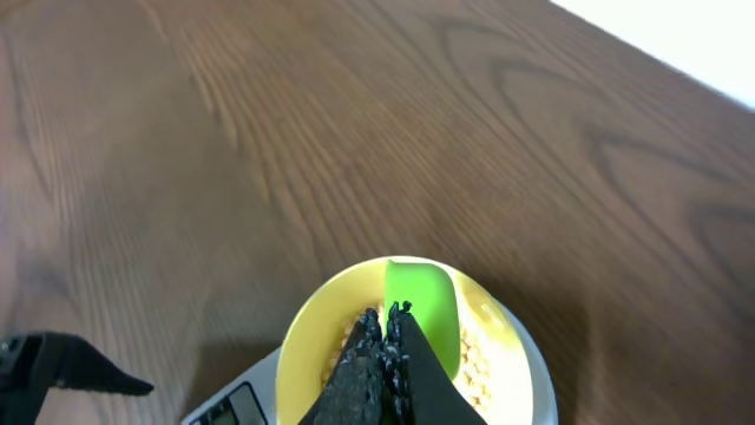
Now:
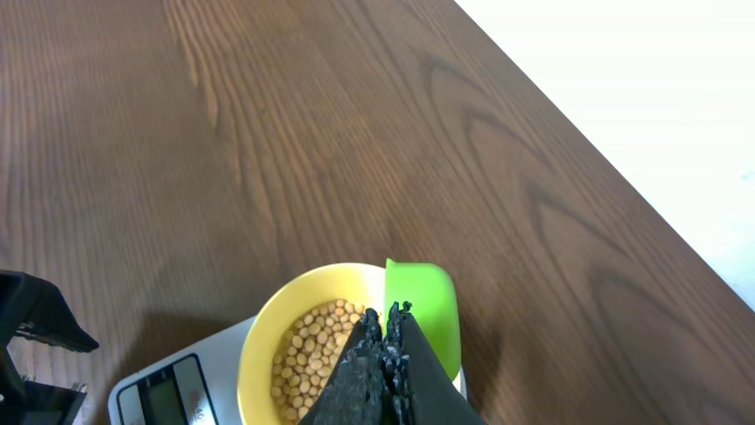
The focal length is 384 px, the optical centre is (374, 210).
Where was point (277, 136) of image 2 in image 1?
[297, 142]
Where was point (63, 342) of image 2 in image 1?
[117, 390]
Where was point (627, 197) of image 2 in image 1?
[719, 111]
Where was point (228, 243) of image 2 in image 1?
[266, 262]
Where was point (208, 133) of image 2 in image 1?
[231, 157]
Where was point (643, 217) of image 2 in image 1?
[749, 129]
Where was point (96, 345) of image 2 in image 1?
[150, 387]
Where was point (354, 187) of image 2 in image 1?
[384, 175]
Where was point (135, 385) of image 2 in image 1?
[198, 421]
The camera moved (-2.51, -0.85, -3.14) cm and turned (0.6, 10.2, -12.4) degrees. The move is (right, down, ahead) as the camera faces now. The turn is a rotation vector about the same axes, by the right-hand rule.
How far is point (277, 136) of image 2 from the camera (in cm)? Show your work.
Match in image 1: (297, 142)
Lens distortion: small
Without the rotation = (297, 142) rotated by (-0.6, -10.2, 12.4) degrees = (240, 120)
Parallax in x = 240 - 277 = -37 px
Pixels from centre = 240 - 374 = -134 px
Depth = (focal length · move right - pixels from centre · move ahead) / parallax = (384 · (-2.51) - (-134) · (-3.14)) / (-37) = (-963.84 - 420.76) / (-37) = -1384.6 / (-37) = 37.4 cm
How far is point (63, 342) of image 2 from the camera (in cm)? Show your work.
Match in image 1: (117, 390)
Lens distortion: small
Without the rotation = (117, 390) rotated by (-0.6, -10.2, 12.4) degrees = (-40, 347)
Parallax in x = -40 - 63 = -103 px
Pixels from centre = -40 - 374 = -414 px
Depth = (focal length · move right - pixels from centre · move ahead) / parallax = (384 · (-2.51) - (-414) · (-3.14)) / (-103) = (-963.84 - 1299.96) / (-103) = -2263.8 / (-103) = 22.0 cm
